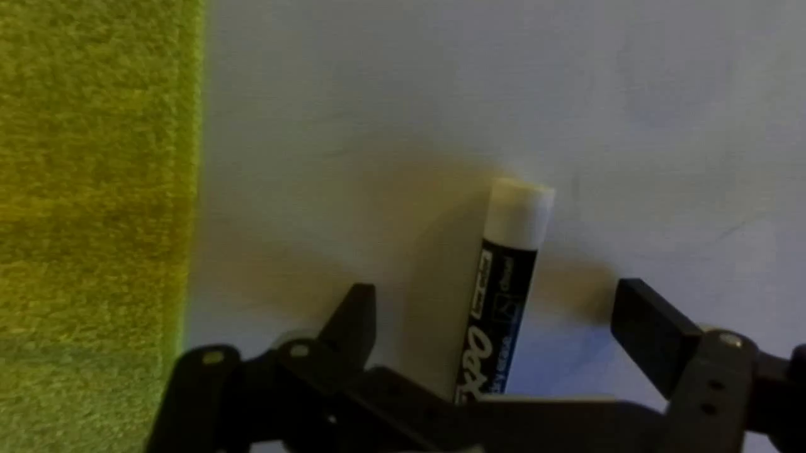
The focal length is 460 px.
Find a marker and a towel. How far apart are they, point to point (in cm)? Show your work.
Marker: at (521, 202), depth: about 13.6 cm
Towel: at (102, 57), depth: about 12.5 cm
Gap across the image: about 12.3 cm
Depth gap = 13.6 - 12.5 = 1.1 cm
Total distance = sqrt(gap across the image^2 + depth gap^2) = sqrt(12.3^2 + 1.1^2) = 12.3 cm
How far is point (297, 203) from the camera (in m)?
0.14
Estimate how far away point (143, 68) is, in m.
0.13
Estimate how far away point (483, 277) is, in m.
0.14
